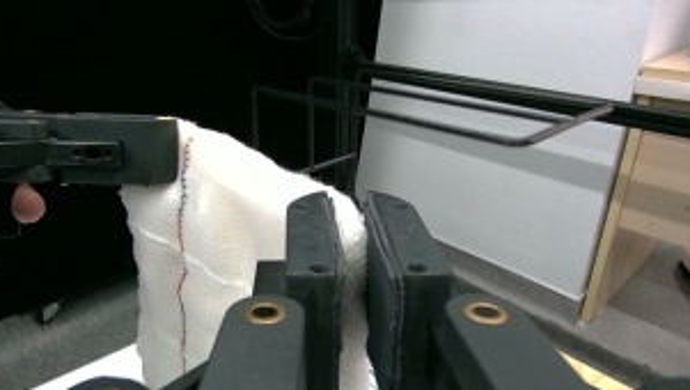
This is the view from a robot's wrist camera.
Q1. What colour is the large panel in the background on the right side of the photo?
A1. The large panel is a pale grey-white.

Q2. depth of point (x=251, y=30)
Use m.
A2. 1.43 metres

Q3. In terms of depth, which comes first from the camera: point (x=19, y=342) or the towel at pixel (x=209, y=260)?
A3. The towel at pixel (x=209, y=260)

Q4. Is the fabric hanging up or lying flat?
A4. Hanging up, held by grippers

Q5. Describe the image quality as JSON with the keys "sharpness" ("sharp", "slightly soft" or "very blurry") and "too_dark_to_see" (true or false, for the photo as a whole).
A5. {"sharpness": "slightly soft", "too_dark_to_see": false}

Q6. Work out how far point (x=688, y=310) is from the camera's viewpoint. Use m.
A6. 1.58 metres

